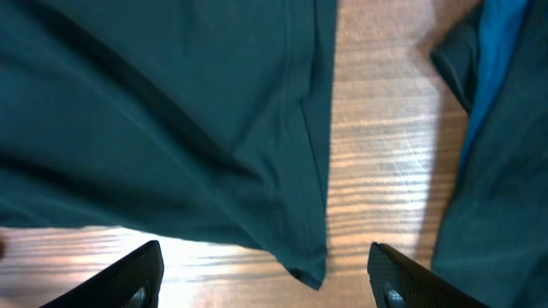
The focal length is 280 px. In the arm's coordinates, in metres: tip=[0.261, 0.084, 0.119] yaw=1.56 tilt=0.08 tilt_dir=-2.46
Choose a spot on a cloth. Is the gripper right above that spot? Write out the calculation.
Cloth: pixel (166, 93)
Going straight down, the gripper lands at: (280, 137)
Gap right in the image ≈ -0.087 m
Gap up in the image ≈ 0.033 m
Image right, in the arm's axes = (cos(yaw), sin(yaw)) = (cos(1.56), sin(1.56)) = (0.011, 1.000)
Image up, in the arm's axes = (-sin(yaw), cos(yaw)) = (-1.000, 0.011)
Move = gap right · image right + gap up · image up = -0.087 · (0.011, 1.000) + 0.033 · (-1.000, 0.011) = (-0.034, -0.087) m
Goal = tip + move = (0.261, 0.084) + (-0.034, -0.087) = (0.227, -0.003) m
Distance to move = √((-0.034)² + (-0.087)²) = 0.093 m
Lined up (within 0.02 m)? 0.093 ≥ 0.02, so no
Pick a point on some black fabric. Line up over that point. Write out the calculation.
Black fabric: pixel (491, 246)
Going straight down, the gripper lands at: (280, 137)
Gap right in the image ≈ 0.173 m
Gap up in the image ≈ -0.084 m
Image right, in the arm's axes = (cos(yaw), sin(yaw)) = (cos(1.56), sin(1.56)) = (0.011, 1.000)
Image up, in the arm's axes = (-sin(yaw), cos(yaw)) = (-1.000, 0.011)
Move = gap right · image right + gap up · image up = 0.173 · (0.011, 1.000) + (-0.084) · (-1.000, 0.011) = (0.086, 0.172) m
Goal = tip + move = (0.261, 0.084) + (0.086, 0.172) = (0.347, 0.256) m
Distance to move = √(0.086² + 0.172²) = 0.192 m
Already lined up (within 0.02 m)? 0.192 ≥ 0.02, so no
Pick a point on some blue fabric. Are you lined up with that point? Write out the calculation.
Blue fabric: pixel (503, 13)
Going straight down, the gripper lands at: (280, 137)
Gap right in the image ≈ 0.123 m
Gap up in the image ≈ 0.084 m
Image right, in the arm's axes = (cos(yaw), sin(yaw)) = (cos(1.56), sin(1.56)) = (0.011, 1.000)
Image up, in the arm's axes = (-sin(yaw), cos(yaw)) = (-1.000, 0.011)
Move = gap right · image right + gap up · image up = 0.123 · (0.011, 1.000) + 0.084 · (-1.000, 0.011) = (-0.083, 0.124) m
Goal = tip + move = (0.261, 0.084) + (-0.083, 0.124) = (0.178, 0.208) m
Distance to move = √((-0.083)² + 0.124²) = 0.149 m
Lined up (within 0.02 m)? 0.149 ≥ 0.02, so no
